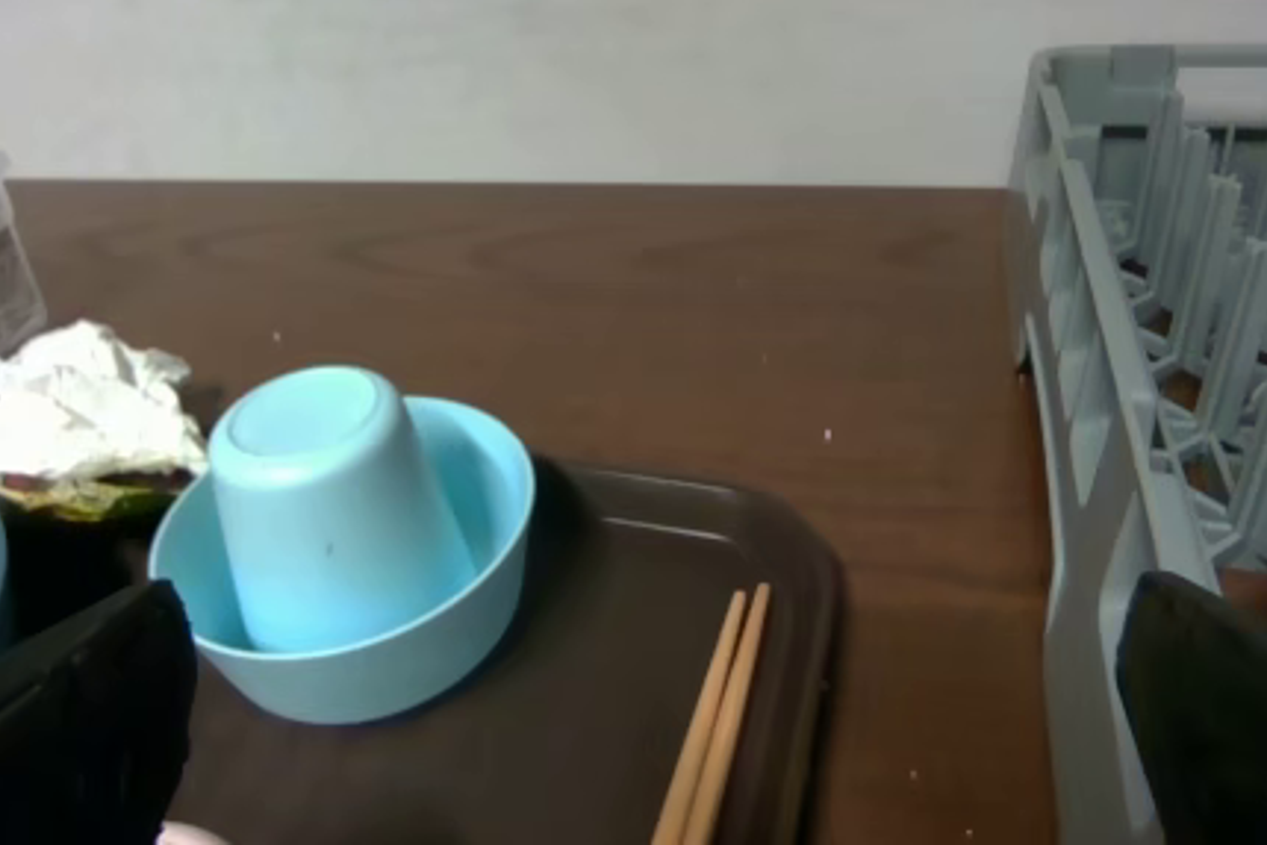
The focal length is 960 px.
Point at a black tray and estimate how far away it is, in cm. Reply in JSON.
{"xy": [528, 758], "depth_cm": 27.4}
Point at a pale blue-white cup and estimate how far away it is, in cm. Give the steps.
Location: (343, 546)
Opposite edges: (269, 385), (376, 633)
Size in the image = sqrt((376 - 269)**2 + (633 - 385)**2) = 270 px
Physical size ~ 8.0 cm
Distance = focal length * physical size / size in the image = 960 * 8.0 / 270 = 28.4 cm
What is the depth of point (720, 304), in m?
0.496
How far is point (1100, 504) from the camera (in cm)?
23.8
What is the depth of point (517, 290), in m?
0.530
